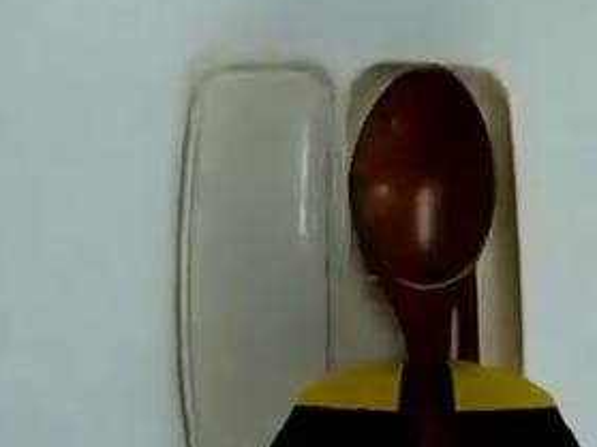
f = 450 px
The estimated depth of the point at 469,276 from the camera is 11.9 centimetres.
The distance between the lens and the cutlery case near 264,242 is 14.8 centimetres.
Of the point at 185,217 and the wooden spoon near 426,242, the one sitting further away is the point at 185,217.
The depth at the point at 210,351 is 14.5 centimetres.
The distance from the camera to the point at 390,281 is 12.2 centimetres.
Straight-line distance, the point at 469,276 to the point at 37,152: 16.8 centimetres.
The camera is separated from the point at 221,272 by 14.8 centimetres.
The depth of the point at 225,266 is 14.8 centimetres.
